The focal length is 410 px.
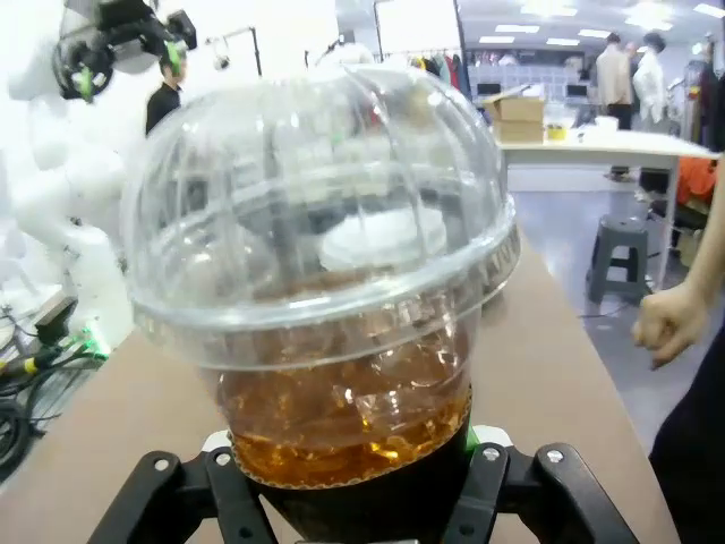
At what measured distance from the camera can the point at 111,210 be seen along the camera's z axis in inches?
27.19

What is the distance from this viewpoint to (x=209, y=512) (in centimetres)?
9.4

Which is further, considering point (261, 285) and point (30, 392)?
point (30, 392)

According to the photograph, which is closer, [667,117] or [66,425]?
[66,425]

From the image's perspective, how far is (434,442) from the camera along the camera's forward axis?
8.5 centimetres

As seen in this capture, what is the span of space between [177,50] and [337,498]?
0.412m

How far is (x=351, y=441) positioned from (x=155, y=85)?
10.370 feet

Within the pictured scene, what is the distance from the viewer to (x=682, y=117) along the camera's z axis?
356.3 cm

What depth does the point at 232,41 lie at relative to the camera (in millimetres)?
2179

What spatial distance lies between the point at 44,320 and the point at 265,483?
41.46 inches

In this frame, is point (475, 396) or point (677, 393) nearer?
point (475, 396)

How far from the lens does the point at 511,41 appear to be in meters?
4.168

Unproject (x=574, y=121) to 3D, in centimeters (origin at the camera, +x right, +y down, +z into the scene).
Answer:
(105.2, -80.9, 175.3)

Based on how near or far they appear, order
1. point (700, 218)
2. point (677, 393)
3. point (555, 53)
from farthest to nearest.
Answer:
point (555, 53) → point (700, 218) → point (677, 393)

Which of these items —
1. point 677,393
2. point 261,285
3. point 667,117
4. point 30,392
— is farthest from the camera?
point 667,117

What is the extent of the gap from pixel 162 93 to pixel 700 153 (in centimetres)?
312.7

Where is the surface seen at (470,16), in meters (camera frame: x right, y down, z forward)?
(1.272, -3.193, 4.061)

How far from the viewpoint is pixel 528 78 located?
4396 mm

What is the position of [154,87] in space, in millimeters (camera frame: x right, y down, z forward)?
(-1502, -1406, 2442)

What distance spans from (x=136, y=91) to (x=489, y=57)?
12.983 ft

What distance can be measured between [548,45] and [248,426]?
553.2 cm

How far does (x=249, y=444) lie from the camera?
0.087 meters

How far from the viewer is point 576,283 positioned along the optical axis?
7.222 ft
